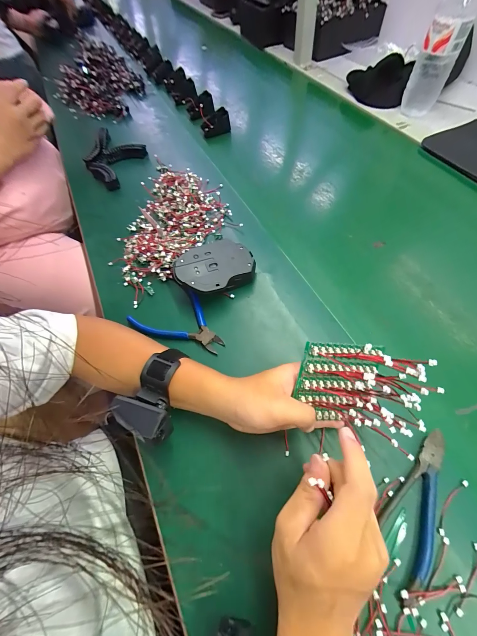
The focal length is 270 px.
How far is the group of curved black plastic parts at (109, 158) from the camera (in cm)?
58.8
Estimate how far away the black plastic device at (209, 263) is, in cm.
39.3
